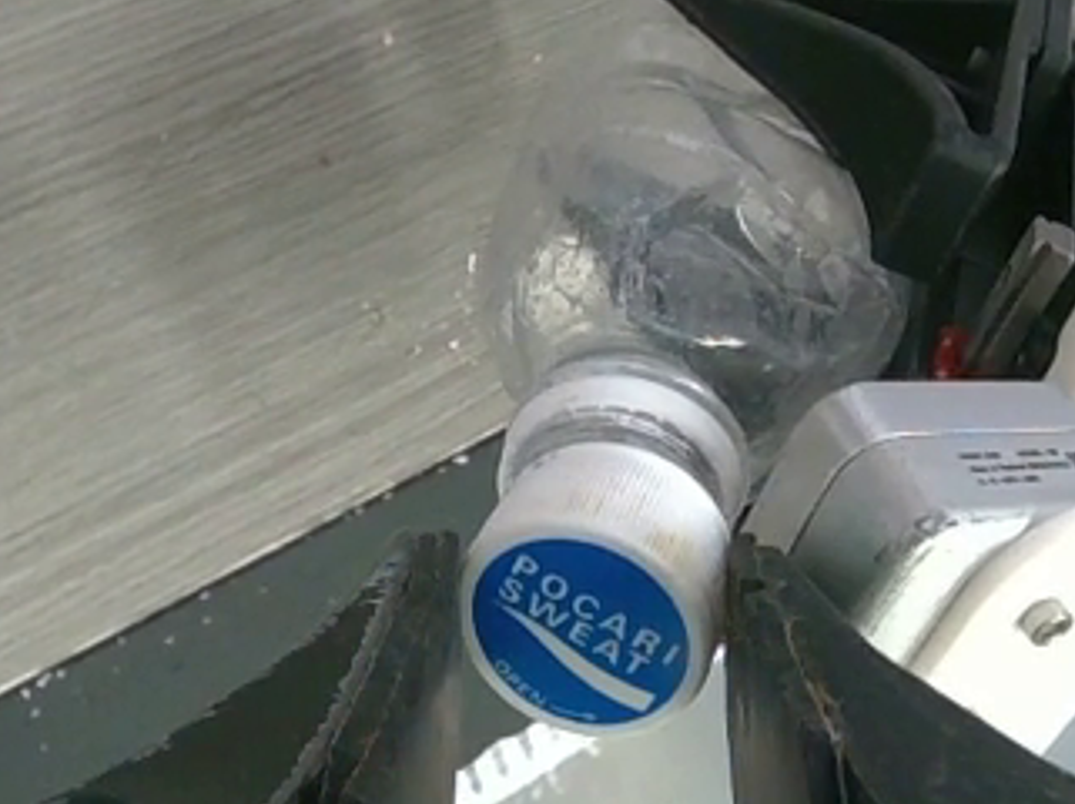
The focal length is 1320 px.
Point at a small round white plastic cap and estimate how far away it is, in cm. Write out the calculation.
Position in the image: (594, 571)
Opposite edges: (574, 727), (611, 445)
Size in the image = √((611 − 574)² + (727 − 445)²) = 284 px
Actual size ≈ 3.0 cm
Depth = focal length × actual size / size in the image = 1320 × 3.0 / 284 = 13.9 cm
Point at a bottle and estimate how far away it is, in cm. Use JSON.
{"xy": [681, 279], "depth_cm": 19.2}
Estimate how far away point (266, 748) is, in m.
0.08
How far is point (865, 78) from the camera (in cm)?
20.4
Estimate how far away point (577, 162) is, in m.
0.21
